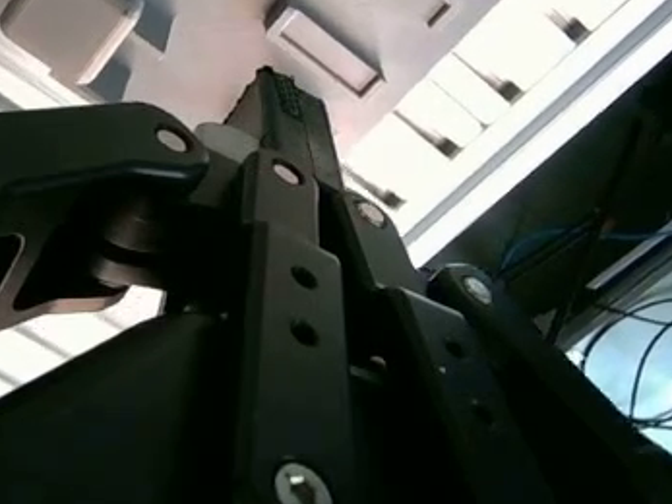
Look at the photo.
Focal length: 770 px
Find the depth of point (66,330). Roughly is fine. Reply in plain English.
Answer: Seen from the camera, point (66,330) lies at a depth of 44cm.
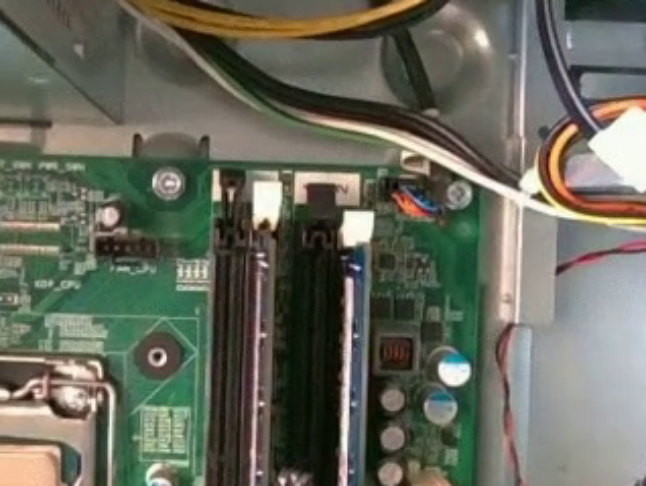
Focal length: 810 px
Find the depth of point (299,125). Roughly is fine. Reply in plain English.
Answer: Seen from the camera, point (299,125) lies at a depth of 21cm.
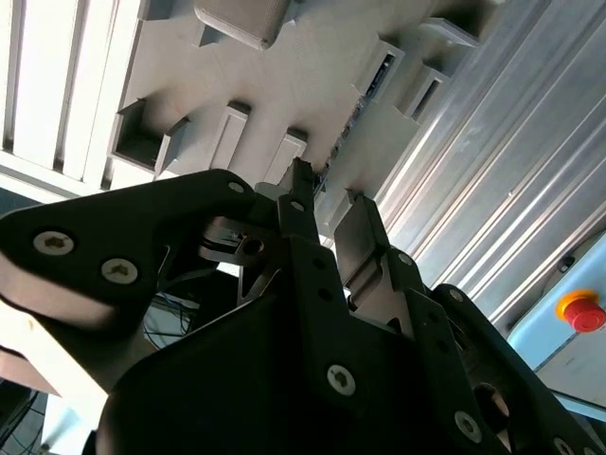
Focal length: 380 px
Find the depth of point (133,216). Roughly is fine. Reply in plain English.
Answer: Seen from the camera, point (133,216) lies at a depth of 8cm.
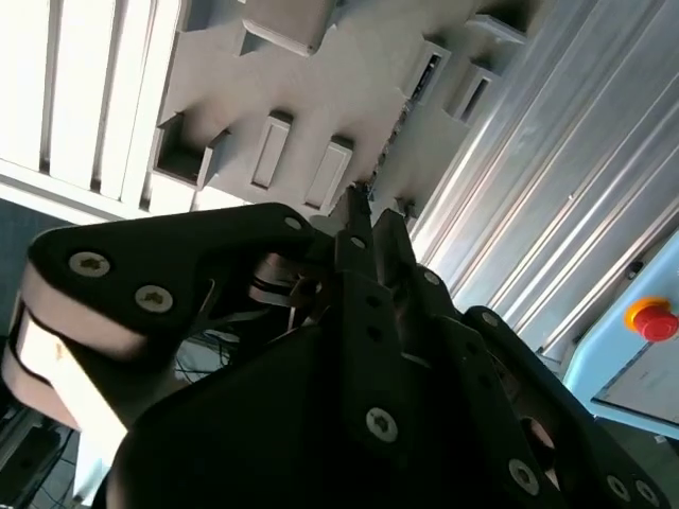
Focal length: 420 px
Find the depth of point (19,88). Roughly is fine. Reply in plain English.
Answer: Seen from the camera, point (19,88) lies at a depth of 30cm.
